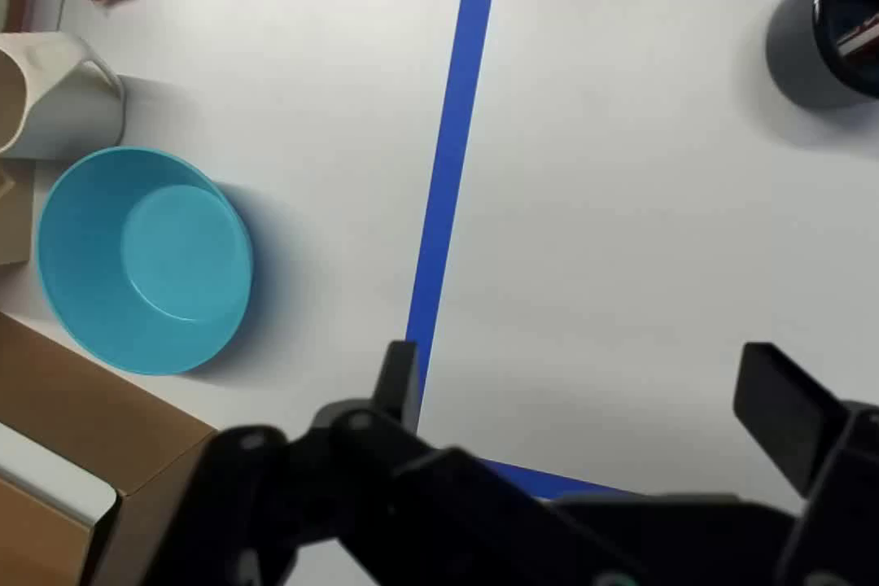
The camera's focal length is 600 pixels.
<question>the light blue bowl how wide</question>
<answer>0.176m.</answer>
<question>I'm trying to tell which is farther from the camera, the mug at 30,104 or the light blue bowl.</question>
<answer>The light blue bowl.</answer>
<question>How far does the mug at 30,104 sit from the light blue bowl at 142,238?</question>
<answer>0.133m.</answer>
